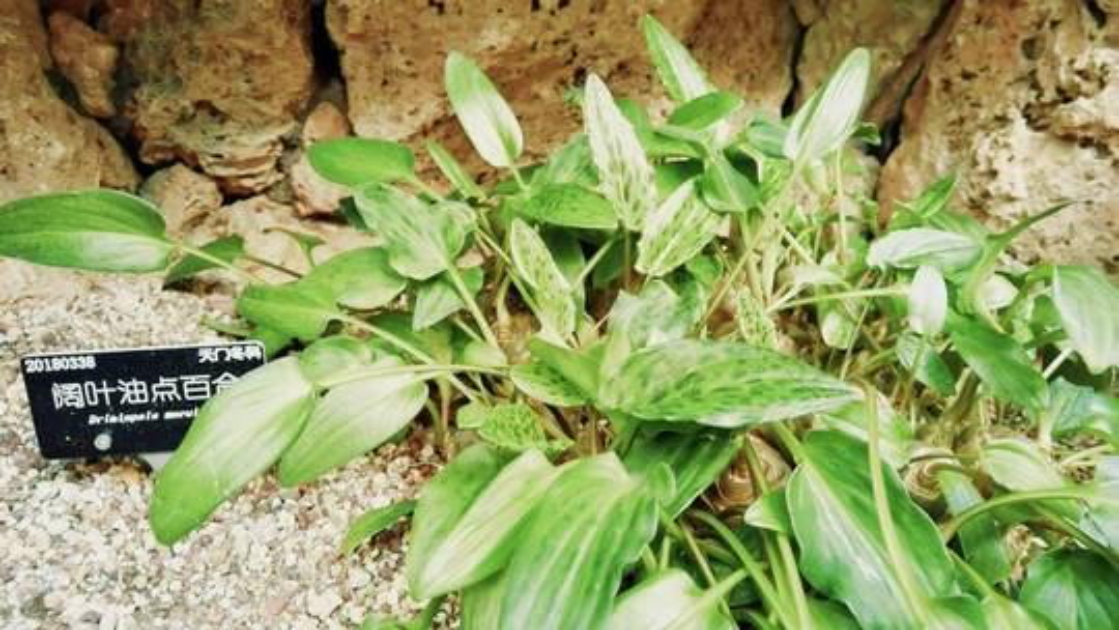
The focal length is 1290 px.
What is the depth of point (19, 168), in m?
0.685
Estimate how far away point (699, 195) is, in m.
0.584
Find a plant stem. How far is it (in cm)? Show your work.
Position in the image: (887, 514)
Endpoints: (865, 390), (921, 624)
Size in the image = √((921 − 865)² + (624 − 390)²) = 241 px
Real size ≈ 8.3 cm
Depth = focal length × real size / size in the image = 1290 × 8.3 / 241 = 44.4 cm
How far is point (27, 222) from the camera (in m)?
0.524
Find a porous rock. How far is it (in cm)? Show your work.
Position in the image: (83, 61)
Endpoints: (59, 11), (110, 115)
Size in the image = √((110 − 59)² + (115 − 11)²) = 116 px
Real size ≈ 6.4 cm
Depth = focal length × real size / size in the image = 1290 × 6.4 / 116 = 71.2 cm
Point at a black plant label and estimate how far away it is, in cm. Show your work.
Position in the image: (127, 394)
Endpoints: (32, 415), (262, 363)
Size in the image = √((262 − 32)² + (415 − 363)²) = 236 px
Real size ≈ 10.5 cm
Depth = focal length × real size / size in the image = 1290 × 10.5 / 236 = 57.4 cm
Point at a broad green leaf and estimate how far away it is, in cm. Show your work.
Position in the image: (720, 386)
Endpoints: (604, 384), (858, 392)
Size in the image = √((858 − 604)² + (392 − 384)²) = 254 px
Real size ≈ 9.0 cm
Depth = focal length × real size / size in the image = 1290 × 9.0 / 254 = 45.7 cm
